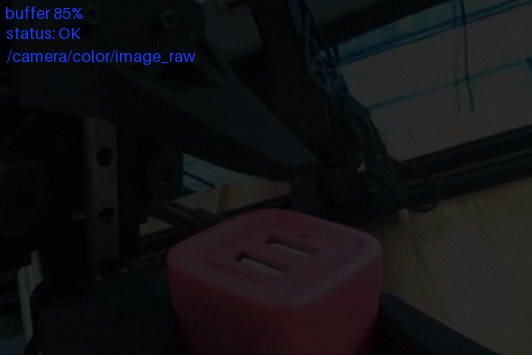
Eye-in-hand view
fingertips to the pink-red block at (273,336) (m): 0.025
